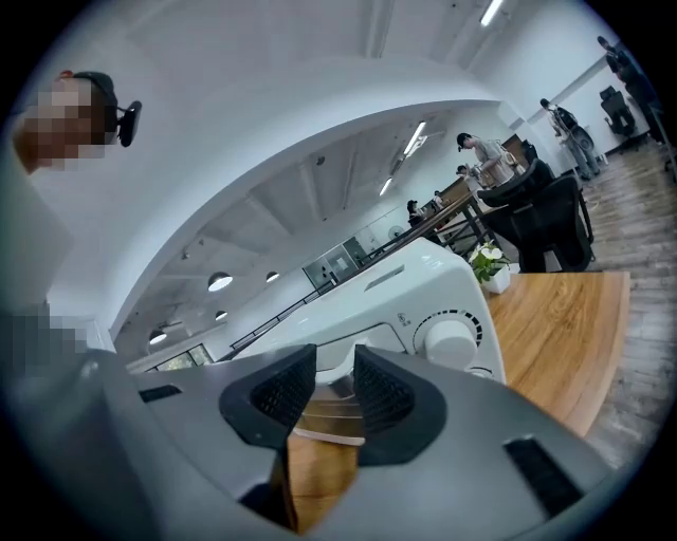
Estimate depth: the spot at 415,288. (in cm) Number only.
11.0
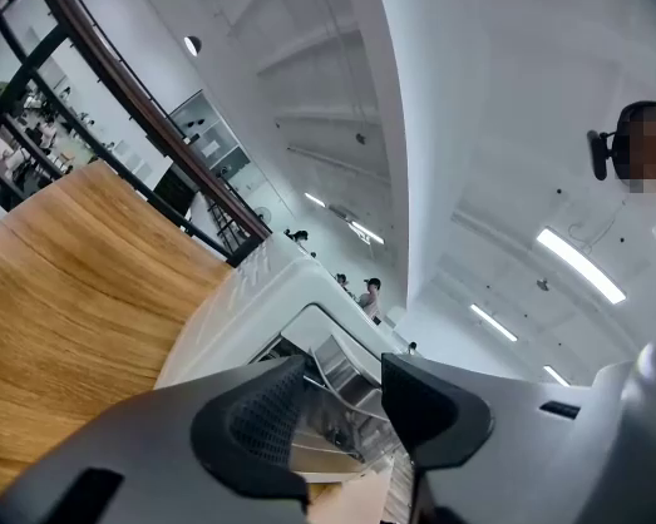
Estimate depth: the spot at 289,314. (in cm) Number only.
12.0
